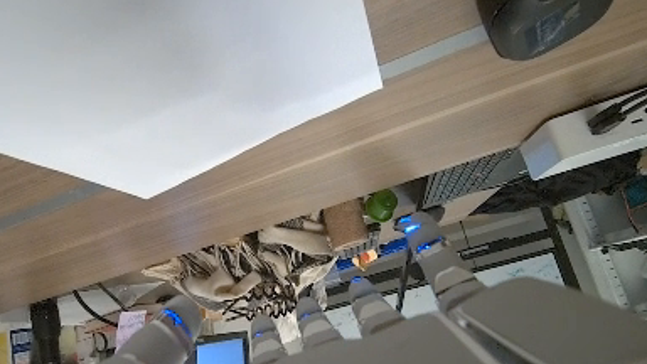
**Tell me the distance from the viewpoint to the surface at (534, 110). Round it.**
17 in.

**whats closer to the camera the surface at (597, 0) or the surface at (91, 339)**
The surface at (597, 0).

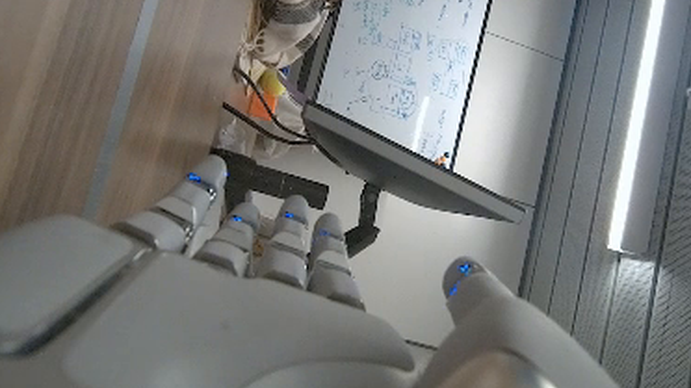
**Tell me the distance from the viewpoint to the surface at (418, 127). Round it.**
83 in.

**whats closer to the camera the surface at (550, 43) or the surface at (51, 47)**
The surface at (51, 47).

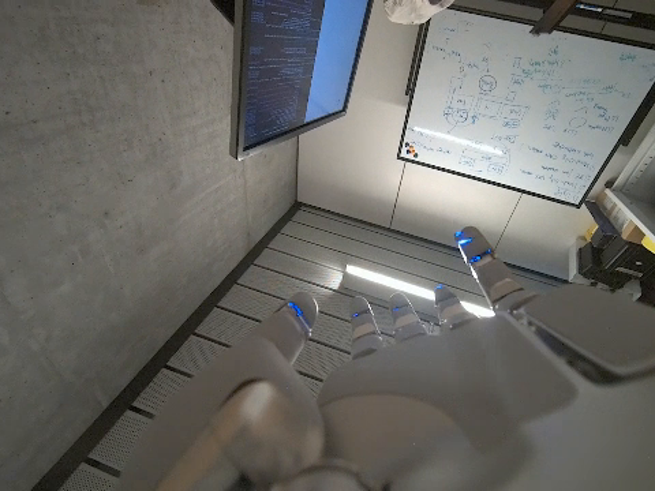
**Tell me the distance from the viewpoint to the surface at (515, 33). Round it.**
59 in.

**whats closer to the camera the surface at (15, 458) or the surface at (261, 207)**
The surface at (15, 458).

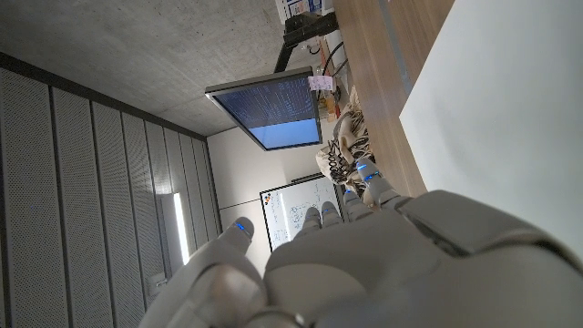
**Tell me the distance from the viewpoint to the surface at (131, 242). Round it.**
55 in.

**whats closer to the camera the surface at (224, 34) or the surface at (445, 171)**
The surface at (445, 171).

